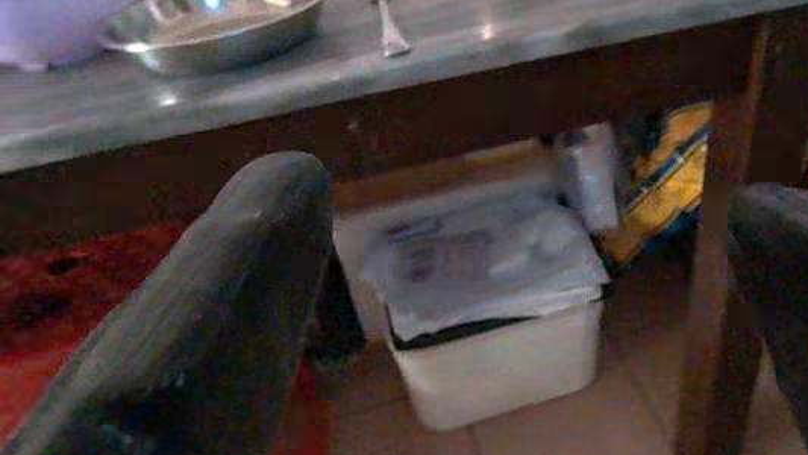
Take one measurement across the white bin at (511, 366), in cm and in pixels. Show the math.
Real size ≈ 30.2 cm
Edge pixels: (408, 387), (598, 350)
Size in pixels = sqrt((598 - 408)^2 + (387 - 350)^2) = 194 px
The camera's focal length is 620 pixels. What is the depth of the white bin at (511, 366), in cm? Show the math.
Depth = focal length * real size / size in pixels = 620 * 30.2 / 194 = 96.5 cm
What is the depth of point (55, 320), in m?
0.60
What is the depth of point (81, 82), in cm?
42.7
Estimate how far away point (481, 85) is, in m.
0.42
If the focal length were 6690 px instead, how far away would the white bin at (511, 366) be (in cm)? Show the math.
Depth = focal length * real size / size in pixels = 6690 * 30.2 / 194 = 1041.4 cm
